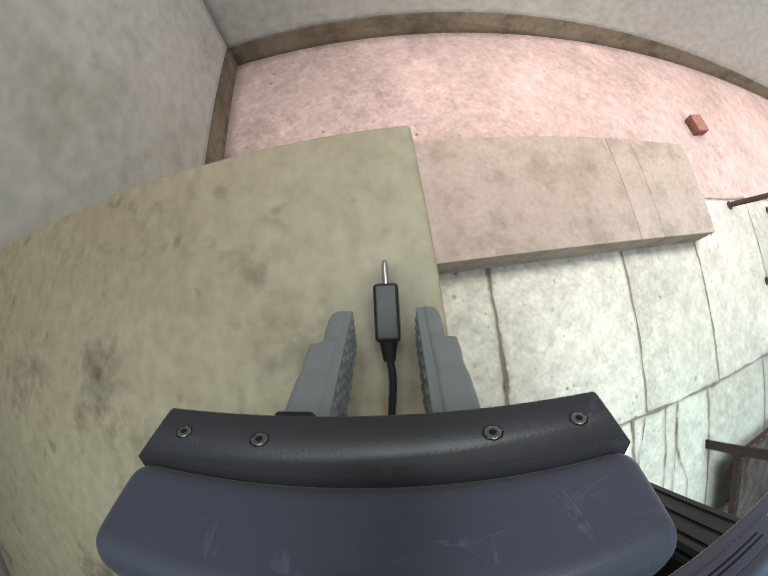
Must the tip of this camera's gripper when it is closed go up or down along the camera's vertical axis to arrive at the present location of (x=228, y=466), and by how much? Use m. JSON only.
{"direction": "down", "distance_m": 0.018}

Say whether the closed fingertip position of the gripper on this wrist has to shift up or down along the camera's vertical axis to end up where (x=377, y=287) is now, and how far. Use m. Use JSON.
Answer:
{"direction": "up", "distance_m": 0.019}

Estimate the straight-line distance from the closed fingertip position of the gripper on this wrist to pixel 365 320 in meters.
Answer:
0.02

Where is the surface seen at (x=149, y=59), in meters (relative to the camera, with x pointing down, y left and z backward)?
(-0.635, 0.652, -0.649)

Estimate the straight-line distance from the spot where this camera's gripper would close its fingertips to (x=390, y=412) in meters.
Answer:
0.04

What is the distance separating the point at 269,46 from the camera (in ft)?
3.98

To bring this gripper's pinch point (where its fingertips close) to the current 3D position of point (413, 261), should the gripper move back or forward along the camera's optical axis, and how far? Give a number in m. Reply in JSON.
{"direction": "forward", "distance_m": 0.028}

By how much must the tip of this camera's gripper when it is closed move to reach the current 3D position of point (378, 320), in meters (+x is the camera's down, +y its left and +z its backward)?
(-0.003, 0.003, -0.009)

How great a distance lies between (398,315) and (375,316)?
1.2 cm

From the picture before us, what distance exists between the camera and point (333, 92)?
119.9cm

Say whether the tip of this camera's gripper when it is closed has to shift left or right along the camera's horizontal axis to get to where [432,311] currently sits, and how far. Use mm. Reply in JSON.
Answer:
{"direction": "right", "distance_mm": 21}

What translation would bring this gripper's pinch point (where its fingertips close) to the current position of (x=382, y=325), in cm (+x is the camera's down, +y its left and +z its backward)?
(0.0, 0.1, -0.8)

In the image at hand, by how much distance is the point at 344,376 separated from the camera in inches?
4.90

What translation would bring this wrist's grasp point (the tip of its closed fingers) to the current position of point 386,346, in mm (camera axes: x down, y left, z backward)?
(11, -1, -8)

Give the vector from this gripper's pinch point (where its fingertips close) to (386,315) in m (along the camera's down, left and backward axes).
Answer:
(-0.005, -0.001, -0.009)

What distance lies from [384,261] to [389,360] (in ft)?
0.17

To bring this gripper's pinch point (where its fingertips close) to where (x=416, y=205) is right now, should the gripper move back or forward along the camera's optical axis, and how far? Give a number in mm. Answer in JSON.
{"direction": "forward", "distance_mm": 35}

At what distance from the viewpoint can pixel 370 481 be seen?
5.7cm

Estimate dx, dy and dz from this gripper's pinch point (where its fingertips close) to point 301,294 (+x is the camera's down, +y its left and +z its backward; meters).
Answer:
(-0.015, 0.047, -0.027)
